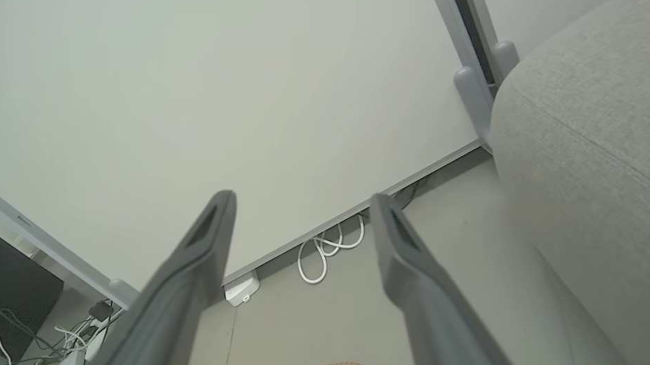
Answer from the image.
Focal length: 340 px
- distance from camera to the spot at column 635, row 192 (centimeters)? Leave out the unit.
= 22.6
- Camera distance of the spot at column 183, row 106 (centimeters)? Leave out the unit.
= 63.5
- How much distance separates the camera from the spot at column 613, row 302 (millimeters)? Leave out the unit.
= 277
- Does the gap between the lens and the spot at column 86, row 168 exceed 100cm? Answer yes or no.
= no
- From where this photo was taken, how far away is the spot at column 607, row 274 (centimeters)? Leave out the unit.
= 26.9
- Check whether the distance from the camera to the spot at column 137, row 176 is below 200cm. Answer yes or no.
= yes
